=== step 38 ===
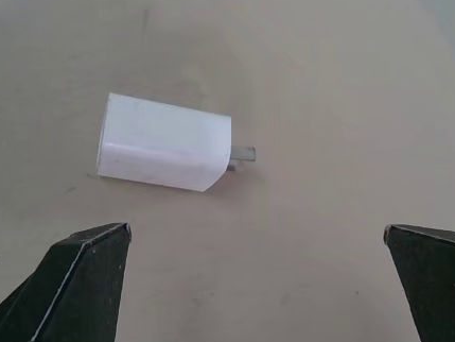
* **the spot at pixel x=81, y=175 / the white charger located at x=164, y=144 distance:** 33 mm
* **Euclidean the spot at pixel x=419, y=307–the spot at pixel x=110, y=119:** 105 mm
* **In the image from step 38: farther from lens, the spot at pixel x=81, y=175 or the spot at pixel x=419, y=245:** the spot at pixel x=81, y=175
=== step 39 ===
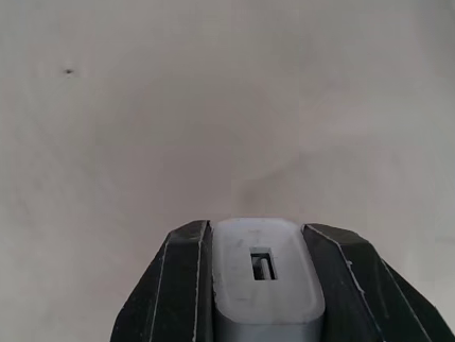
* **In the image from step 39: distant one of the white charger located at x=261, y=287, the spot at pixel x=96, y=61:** the spot at pixel x=96, y=61
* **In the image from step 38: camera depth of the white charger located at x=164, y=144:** 143 mm
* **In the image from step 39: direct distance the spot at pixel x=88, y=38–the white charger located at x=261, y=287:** 69 mm
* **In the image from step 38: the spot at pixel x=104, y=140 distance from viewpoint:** 137 mm
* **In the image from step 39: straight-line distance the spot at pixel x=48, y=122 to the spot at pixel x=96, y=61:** 19 mm
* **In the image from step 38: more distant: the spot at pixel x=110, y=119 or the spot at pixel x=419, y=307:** the spot at pixel x=110, y=119
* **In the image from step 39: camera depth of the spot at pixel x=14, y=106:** 100 mm
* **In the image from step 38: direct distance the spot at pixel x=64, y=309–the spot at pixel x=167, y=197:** 94 mm
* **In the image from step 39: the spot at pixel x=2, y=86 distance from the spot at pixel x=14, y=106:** 5 mm
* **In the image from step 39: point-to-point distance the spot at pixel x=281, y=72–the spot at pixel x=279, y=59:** 4 mm
